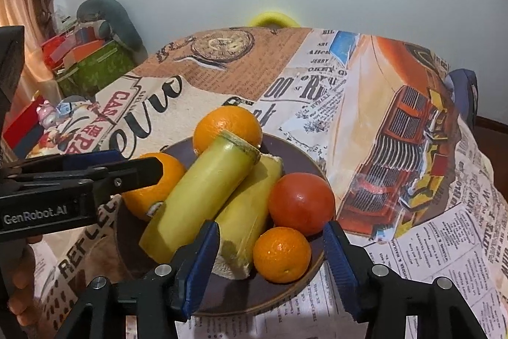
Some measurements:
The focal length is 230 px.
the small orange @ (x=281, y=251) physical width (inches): 1.5
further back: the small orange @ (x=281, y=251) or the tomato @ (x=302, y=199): tomato
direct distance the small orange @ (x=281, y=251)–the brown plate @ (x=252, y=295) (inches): 1.6
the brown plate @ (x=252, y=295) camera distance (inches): 5.4
